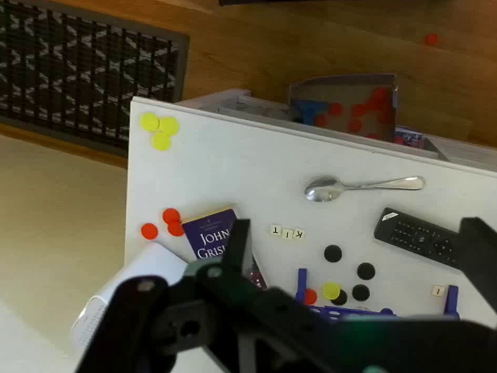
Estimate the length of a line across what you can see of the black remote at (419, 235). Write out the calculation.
Actual size ≈ 5.7 cm
Edges: (413, 253), (425, 221)
Apparent size = √((425 - 413)² + (253 - 221)²) = 34 px
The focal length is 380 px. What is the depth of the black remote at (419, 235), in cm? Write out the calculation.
Depth = focal length × actual size / apparent size = 380 × 5.7 / 34 = 63.7 cm
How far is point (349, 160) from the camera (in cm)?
62.5
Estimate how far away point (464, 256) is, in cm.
15.6
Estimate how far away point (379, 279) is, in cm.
68.9
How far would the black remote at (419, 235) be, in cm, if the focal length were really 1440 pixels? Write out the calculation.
Depth = focal length × actual size / apparent size = 1440 × 5.7 / 34 = 241.4 cm
